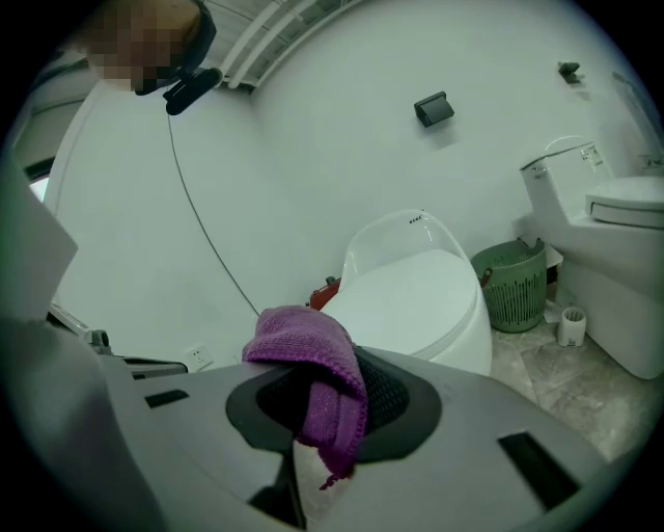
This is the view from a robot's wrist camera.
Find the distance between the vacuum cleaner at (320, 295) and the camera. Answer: 31.7 inches
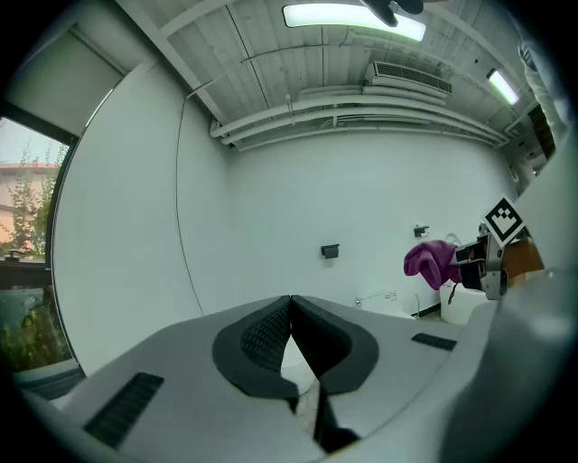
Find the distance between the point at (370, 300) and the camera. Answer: 40.6 inches
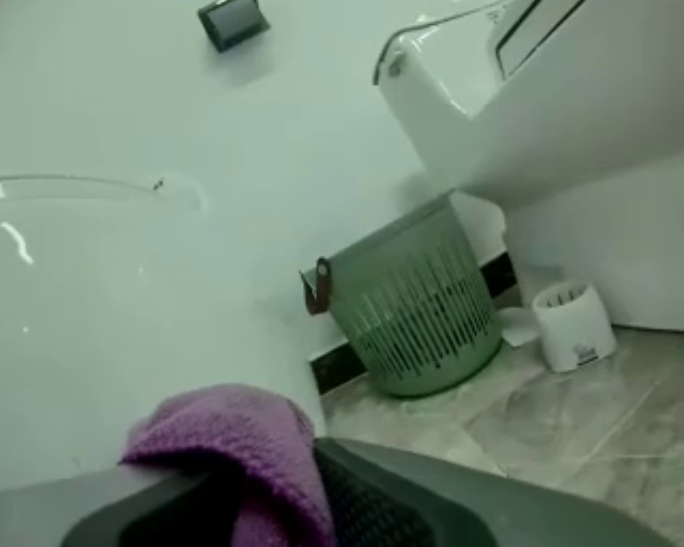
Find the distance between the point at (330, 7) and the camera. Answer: 34.0 inches
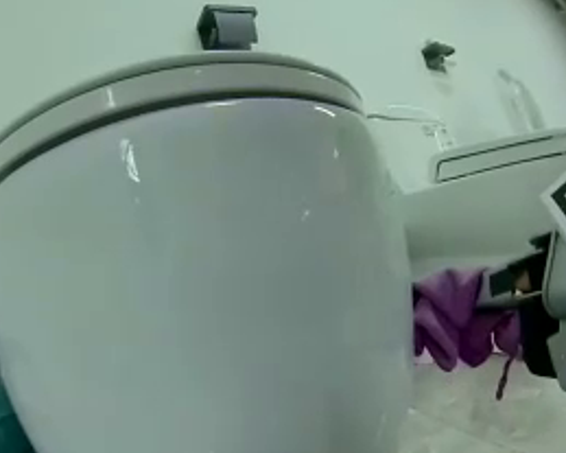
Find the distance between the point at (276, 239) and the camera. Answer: 6.0 inches
